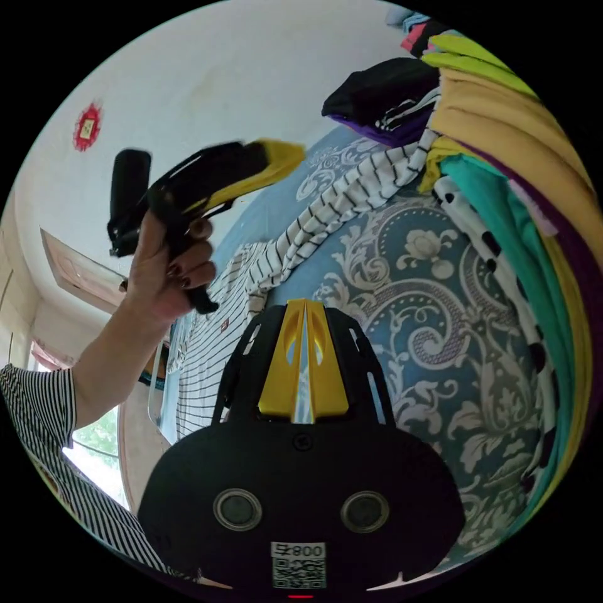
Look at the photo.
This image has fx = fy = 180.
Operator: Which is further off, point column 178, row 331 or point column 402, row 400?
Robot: point column 178, row 331
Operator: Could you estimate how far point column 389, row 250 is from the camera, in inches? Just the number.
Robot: 8.8
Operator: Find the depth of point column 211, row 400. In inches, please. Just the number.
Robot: 17.3
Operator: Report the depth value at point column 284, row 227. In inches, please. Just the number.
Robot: 19.5
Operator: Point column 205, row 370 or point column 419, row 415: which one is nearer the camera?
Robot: point column 419, row 415
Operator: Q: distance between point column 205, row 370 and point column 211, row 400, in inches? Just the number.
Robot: 5.6
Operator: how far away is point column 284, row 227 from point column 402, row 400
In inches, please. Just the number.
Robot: 19.8
